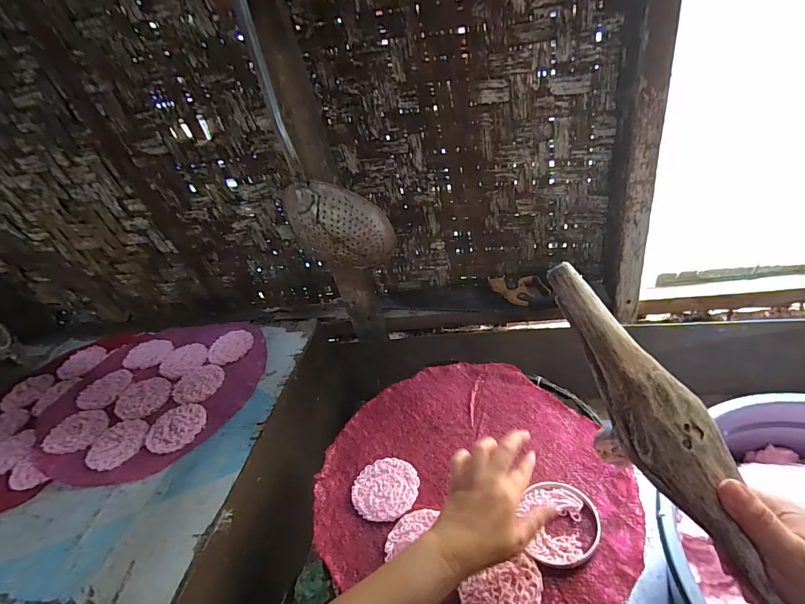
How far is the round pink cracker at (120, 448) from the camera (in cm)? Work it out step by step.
Edges: (86, 467), (147, 423)
Physical size ~ 11.0 cm
Size in pixels = sqrt((147 - 86)**2 + (467 - 423)**2) = 75 px
Focal length ~ 390 px
Depth = focal length * physical size / size in pixels = 390 * 11.0 / 75 = 57.2 cm
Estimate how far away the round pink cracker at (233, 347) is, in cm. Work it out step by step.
Edges: (207, 360), (253, 335)
Physical size ~ 9.4 cm
Size in pixels = sqrt((253 - 207)**2 + (360 - 335)**2) = 52 px
Depth = focal length * physical size / size in pixels = 390 * 9.4 / 52 = 70.5 cm
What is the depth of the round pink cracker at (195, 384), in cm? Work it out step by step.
Edges: (174, 401), (222, 368)
Physical size ~ 9.6 cm
Size in pixels = sqrt((222 - 174)**2 + (401 - 368)**2) = 58 px
Depth = focal length * physical size / size in pixels = 390 * 9.6 / 58 = 64.6 cm
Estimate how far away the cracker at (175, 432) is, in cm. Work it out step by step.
Edges: (148, 450), (204, 408)
Physical size ~ 10.4 cm
Size in pixels = sqrt((204 - 148)**2 + (450 - 408)**2) = 70 px
Depth = focal length * physical size / size in pixels = 390 * 10.4 / 70 = 57.9 cm
